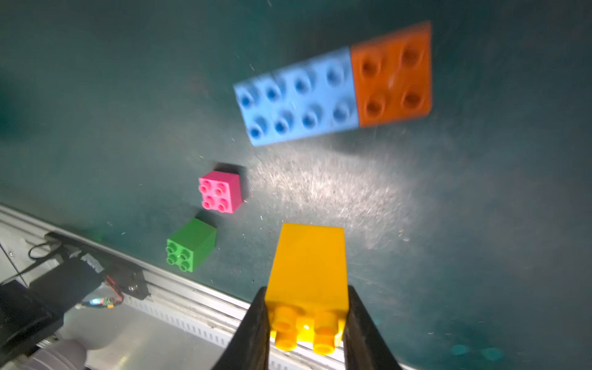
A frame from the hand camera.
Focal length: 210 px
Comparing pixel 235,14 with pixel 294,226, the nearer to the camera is pixel 294,226.
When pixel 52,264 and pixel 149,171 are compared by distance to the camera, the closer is pixel 149,171.
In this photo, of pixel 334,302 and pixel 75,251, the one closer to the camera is pixel 334,302.
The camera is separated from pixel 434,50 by 13.0 centimetres.
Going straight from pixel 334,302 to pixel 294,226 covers 3.7 centimetres.
